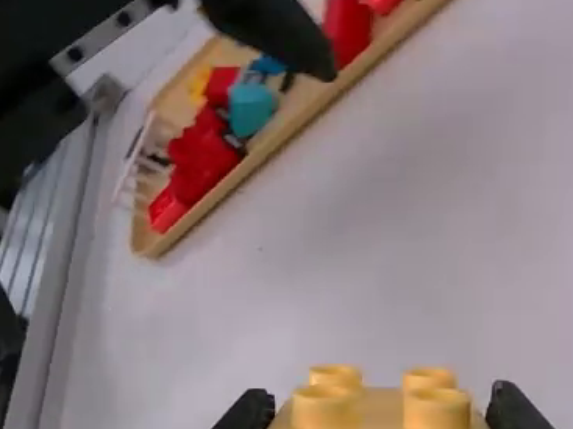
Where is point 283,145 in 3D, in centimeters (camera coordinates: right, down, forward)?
(-0.1, -5.2, 46.4)

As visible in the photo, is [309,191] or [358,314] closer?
[358,314]

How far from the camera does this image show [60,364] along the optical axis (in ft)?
1.738

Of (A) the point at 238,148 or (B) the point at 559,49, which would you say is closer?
(B) the point at 559,49

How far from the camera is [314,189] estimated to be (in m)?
0.405

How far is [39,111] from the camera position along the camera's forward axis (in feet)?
0.649

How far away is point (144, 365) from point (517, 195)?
0.290m

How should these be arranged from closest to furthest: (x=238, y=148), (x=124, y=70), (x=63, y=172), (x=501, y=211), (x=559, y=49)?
(x=501, y=211) < (x=559, y=49) < (x=238, y=148) < (x=63, y=172) < (x=124, y=70)

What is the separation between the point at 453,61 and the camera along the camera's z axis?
1.204ft

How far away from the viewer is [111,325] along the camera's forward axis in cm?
51.7

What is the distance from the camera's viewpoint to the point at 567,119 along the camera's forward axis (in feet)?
0.916

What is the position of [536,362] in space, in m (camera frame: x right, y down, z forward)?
(0.098, 0.059, 0.231)

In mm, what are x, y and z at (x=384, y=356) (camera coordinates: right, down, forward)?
(47, 68, 290)

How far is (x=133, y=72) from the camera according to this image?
832 mm

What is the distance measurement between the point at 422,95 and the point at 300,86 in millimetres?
133

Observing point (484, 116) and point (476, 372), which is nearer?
point (476, 372)

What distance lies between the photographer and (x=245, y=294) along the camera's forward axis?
40.1 cm

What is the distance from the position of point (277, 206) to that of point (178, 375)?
0.416 ft

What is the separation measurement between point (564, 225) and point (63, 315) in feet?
1.484

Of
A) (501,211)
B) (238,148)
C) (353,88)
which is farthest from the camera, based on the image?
(238,148)

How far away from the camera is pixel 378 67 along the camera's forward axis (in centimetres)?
42.5

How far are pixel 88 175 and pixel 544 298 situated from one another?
59.6 cm

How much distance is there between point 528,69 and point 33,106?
24.4 centimetres
